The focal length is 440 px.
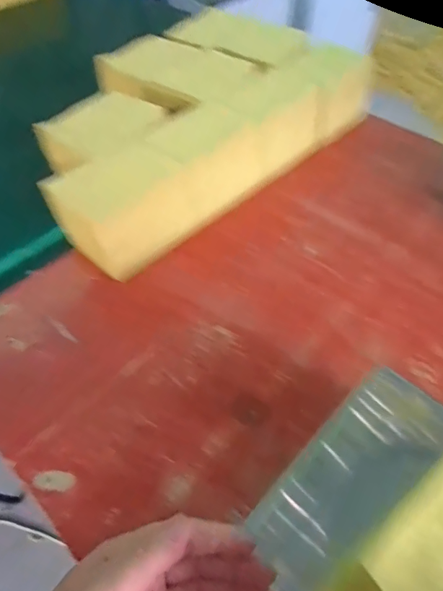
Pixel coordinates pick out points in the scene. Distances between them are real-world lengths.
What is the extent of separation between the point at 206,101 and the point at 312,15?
1.657 meters

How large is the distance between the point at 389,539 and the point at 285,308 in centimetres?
38.3

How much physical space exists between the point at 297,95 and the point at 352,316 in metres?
0.446

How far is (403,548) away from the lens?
0.227 meters

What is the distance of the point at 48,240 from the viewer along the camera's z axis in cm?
80.3

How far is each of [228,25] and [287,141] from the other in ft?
1.061

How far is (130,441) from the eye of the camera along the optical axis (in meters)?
0.497

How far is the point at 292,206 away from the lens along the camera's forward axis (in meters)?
0.696

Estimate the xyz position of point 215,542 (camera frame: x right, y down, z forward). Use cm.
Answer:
(-0.4, 14.9, 26.4)

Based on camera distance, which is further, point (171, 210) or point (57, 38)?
point (57, 38)

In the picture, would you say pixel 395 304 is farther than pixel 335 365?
Yes

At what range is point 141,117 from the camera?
69.4 centimetres

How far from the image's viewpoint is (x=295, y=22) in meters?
2.017

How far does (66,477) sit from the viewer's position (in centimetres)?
46.4

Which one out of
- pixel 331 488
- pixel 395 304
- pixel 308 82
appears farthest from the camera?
pixel 308 82

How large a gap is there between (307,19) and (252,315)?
6.484ft

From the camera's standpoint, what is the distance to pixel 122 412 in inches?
20.19

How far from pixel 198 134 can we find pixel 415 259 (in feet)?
1.307

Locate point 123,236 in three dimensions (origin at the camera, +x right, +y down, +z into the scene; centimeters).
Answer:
(-14.5, -8.6, 64.6)

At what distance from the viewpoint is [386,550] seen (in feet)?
0.746

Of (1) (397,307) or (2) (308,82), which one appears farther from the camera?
(2) (308,82)

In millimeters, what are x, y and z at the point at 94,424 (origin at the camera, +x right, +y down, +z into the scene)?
(-146, 148, 504)

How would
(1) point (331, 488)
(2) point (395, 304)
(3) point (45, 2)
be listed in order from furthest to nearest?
(3) point (45, 2), (2) point (395, 304), (1) point (331, 488)
